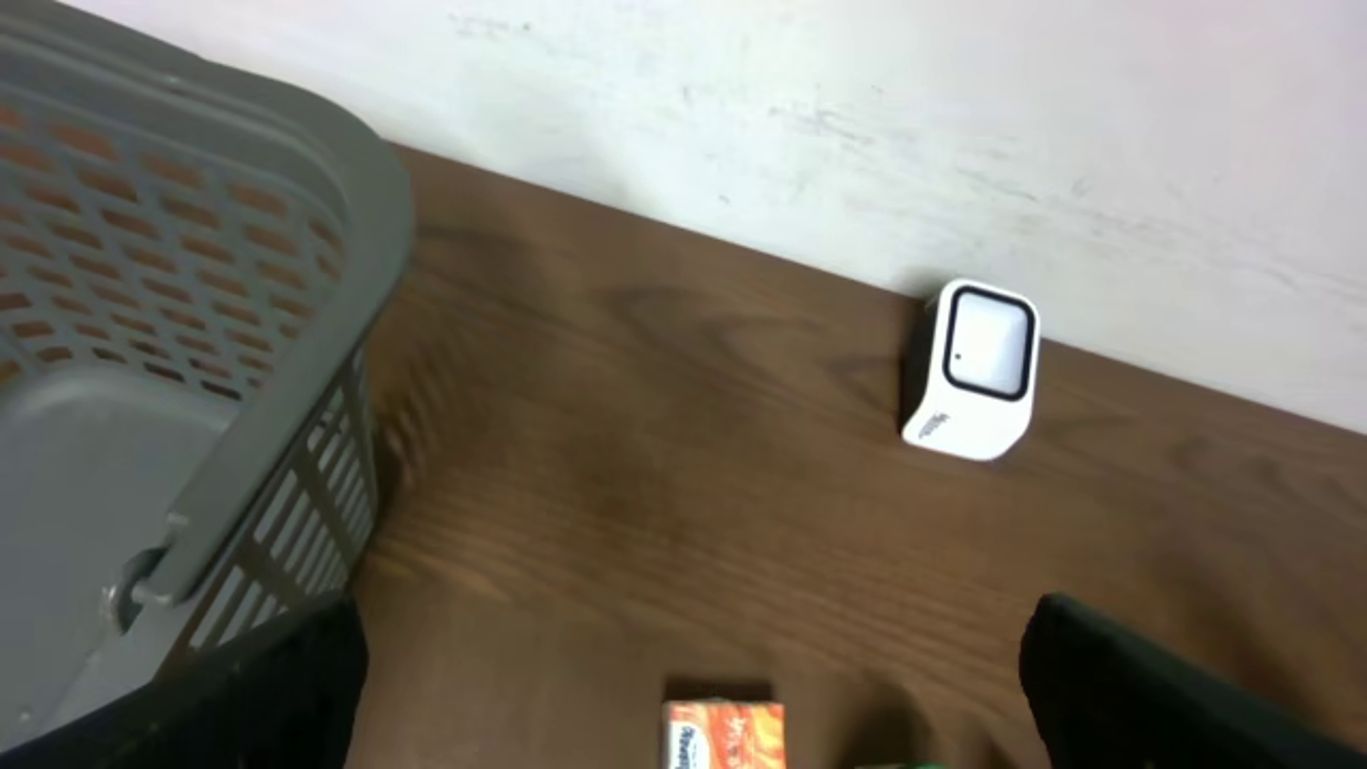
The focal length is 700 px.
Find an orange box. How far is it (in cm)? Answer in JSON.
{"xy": [723, 735], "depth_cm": 40.4}
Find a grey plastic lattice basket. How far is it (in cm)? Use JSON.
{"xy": [167, 419], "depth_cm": 44.6}
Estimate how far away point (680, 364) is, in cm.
56.1
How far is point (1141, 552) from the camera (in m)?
0.568
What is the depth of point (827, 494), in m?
0.532
